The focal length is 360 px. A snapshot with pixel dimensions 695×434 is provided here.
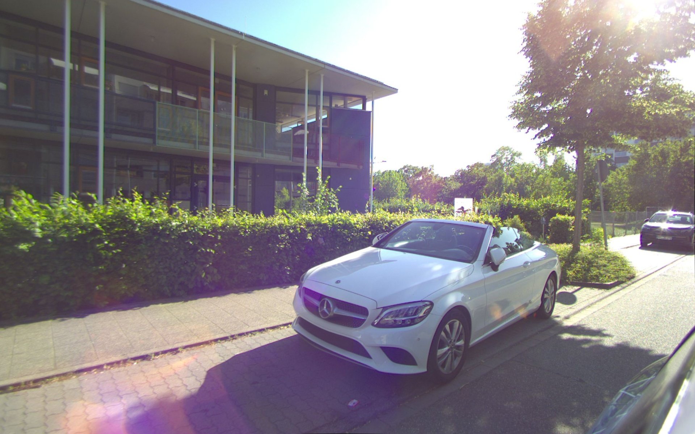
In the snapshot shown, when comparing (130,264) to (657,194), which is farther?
(657,194)

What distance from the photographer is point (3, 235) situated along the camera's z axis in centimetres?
426

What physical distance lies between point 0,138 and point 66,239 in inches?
350

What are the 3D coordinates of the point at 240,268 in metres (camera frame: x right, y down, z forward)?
(-1.76, 0.93, 6.15)

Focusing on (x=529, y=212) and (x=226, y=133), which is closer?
(x=226, y=133)

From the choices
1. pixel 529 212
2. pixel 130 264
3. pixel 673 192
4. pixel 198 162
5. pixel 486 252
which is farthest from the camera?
pixel 673 192

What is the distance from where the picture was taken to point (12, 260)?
432 cm

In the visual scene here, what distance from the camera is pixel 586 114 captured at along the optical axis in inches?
315

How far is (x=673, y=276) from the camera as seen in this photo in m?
8.77

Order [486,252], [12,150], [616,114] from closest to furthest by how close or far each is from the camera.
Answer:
[486,252] < [616,114] < [12,150]

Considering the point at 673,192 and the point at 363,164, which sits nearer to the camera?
the point at 363,164

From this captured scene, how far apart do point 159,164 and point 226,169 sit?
3371mm

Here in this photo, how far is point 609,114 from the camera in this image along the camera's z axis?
7.35m

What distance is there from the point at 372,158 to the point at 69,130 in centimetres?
1143

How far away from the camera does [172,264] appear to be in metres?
5.45

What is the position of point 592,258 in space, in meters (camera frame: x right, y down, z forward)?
(5.71, 0.99, 8.23)

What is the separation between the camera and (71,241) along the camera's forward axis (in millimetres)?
4678

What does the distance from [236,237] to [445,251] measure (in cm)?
342

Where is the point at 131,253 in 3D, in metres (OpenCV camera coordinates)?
(-3.02, 0.56, 5.13)

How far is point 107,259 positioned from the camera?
491 cm

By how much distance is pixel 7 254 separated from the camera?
4290 millimetres

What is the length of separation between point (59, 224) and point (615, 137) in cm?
1086

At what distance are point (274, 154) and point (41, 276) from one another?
1042 cm
